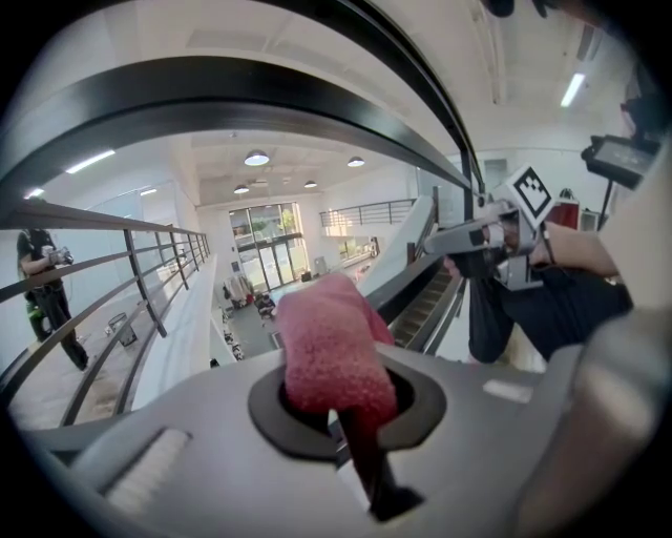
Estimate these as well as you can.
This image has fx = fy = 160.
the point at 335,188 depth estimate:
6.99 m.
the point at 191,285 ↔ the point at 268,291 distance:
5.78 m.
the point at 380,188 distance from viewpoint:
5.46 m.
larger camera distance the point at 213,309 or the point at 191,285:
The point at 213,309.
